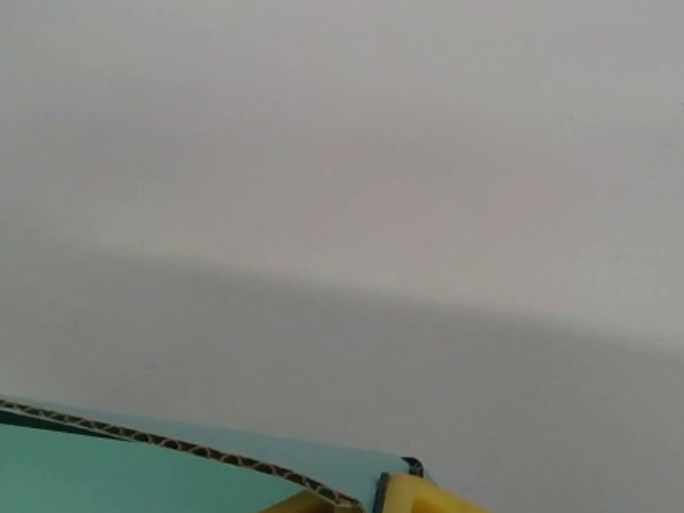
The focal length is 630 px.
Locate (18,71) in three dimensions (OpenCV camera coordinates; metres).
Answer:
(-0.220, -0.126, 0.439)

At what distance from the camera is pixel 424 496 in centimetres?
8.4

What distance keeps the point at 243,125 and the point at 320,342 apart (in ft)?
0.478

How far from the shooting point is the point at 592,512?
18.8 centimetres

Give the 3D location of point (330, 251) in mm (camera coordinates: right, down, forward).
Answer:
(-5, -2, 276)

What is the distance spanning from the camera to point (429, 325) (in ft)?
0.793

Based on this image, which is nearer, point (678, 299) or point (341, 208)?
point (678, 299)

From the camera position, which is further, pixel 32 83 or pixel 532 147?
pixel 32 83

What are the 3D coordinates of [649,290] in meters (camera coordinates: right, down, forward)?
(0.114, 0.012, 0.225)

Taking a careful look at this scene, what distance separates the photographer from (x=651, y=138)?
0.263m

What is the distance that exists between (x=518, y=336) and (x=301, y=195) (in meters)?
0.126

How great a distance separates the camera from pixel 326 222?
286 mm

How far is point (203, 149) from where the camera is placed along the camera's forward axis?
13.36 inches

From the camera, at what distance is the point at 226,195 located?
0.314m

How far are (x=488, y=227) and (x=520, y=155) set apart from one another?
4.2 cm

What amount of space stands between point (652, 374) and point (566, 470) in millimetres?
46

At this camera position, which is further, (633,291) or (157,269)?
(157,269)

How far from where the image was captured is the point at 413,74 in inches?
12.92

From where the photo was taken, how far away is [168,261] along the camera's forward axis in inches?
11.76

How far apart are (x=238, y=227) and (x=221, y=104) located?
94 mm

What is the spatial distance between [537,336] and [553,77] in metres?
0.140

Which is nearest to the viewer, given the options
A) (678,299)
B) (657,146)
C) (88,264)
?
(678,299)

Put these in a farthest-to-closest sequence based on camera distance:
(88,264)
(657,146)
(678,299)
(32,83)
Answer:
(32,83)
(88,264)
(657,146)
(678,299)
